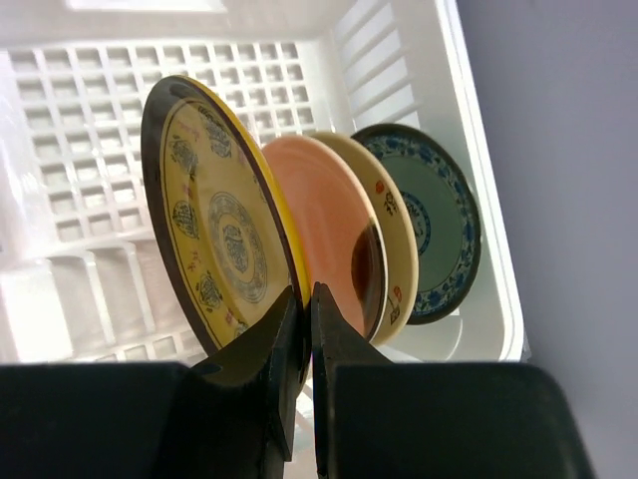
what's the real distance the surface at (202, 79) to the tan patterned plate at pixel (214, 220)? Roughly 17.0 centimetres.
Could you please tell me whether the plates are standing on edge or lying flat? The plates are standing on edge.
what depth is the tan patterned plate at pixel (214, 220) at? Roughly 20.1 centimetres.
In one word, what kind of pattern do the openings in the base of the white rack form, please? Grid
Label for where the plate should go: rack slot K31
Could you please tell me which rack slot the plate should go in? The plate should go in rack slot K31.
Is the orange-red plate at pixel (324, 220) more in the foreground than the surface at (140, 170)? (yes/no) Yes.
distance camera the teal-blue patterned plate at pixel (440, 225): Roughly 26.8 centimetres.
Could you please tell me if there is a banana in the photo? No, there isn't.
